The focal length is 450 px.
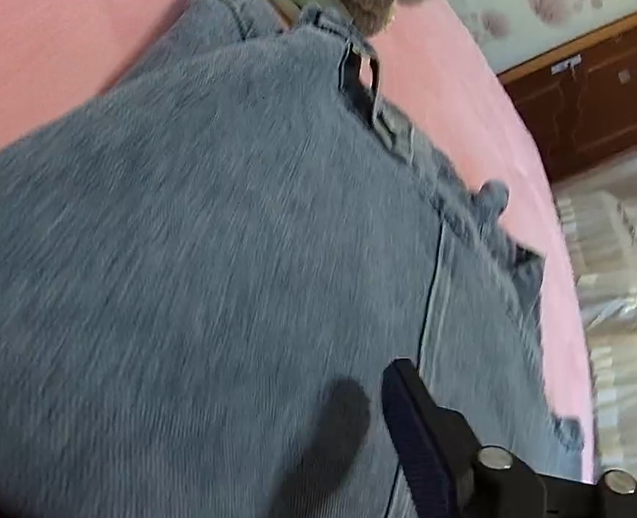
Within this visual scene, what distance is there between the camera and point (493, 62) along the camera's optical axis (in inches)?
73.47

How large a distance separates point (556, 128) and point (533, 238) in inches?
93.66

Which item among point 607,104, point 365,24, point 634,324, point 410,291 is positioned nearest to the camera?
point 410,291

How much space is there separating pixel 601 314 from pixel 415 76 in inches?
53.02

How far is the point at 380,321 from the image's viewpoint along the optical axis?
15.6 cm

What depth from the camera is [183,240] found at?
3.98 inches

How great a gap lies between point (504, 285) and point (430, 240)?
106 millimetres

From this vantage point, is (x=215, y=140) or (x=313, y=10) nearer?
(x=215, y=140)

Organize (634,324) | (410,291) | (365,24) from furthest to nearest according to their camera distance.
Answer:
(634,324)
(365,24)
(410,291)

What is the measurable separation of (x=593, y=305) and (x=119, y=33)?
5.470 ft

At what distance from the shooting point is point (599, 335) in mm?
1299

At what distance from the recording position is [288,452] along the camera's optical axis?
103 millimetres

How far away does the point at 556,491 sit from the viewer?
72 mm

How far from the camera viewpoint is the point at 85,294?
2.99 inches

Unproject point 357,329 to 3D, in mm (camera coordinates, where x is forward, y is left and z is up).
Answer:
(143, -13, -22)

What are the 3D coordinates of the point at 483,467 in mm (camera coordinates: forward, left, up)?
(74, -32, -39)

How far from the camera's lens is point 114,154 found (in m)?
0.090

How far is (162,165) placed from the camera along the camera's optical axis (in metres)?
0.102

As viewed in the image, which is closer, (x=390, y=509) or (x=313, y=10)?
(x=390, y=509)

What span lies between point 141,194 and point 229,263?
0.092ft

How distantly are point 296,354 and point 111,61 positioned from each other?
10.6cm

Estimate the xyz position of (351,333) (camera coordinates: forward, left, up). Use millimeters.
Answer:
(140, -11, -23)
